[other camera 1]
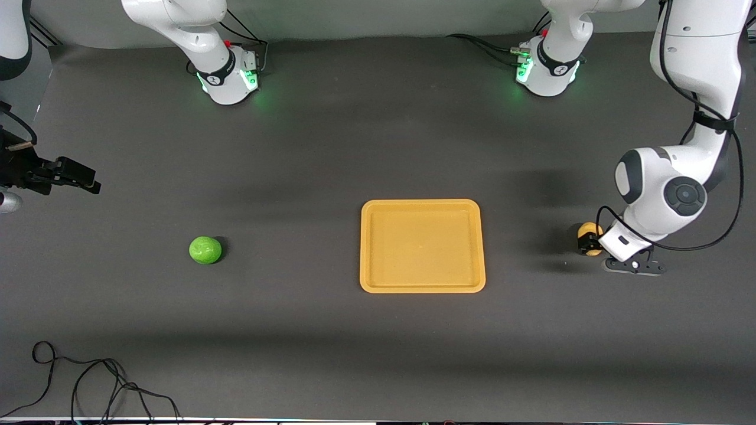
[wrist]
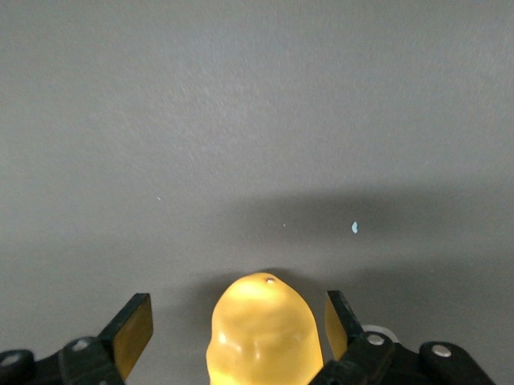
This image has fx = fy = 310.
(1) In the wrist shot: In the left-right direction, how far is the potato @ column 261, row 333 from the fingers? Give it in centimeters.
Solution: 1.1 centimetres right
